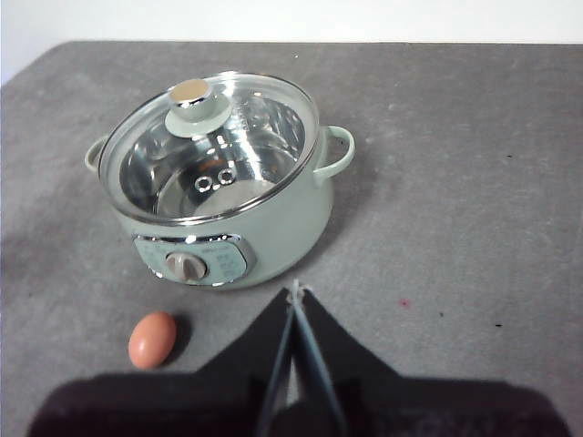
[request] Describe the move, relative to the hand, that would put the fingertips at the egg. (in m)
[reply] Left 0.144 m, down 0.187 m, forward 0.221 m.
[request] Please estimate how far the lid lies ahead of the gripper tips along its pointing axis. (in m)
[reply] About 0.387 m.
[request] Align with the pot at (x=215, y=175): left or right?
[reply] Left.
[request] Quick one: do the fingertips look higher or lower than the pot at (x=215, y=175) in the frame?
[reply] Lower.
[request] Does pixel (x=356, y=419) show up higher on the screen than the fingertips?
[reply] No.
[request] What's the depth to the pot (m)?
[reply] About 0.533 m.
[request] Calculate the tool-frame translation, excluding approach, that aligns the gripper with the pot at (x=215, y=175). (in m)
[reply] Left 0.107 m, down 0.070 m.
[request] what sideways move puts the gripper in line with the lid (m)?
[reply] Left 0.099 m.
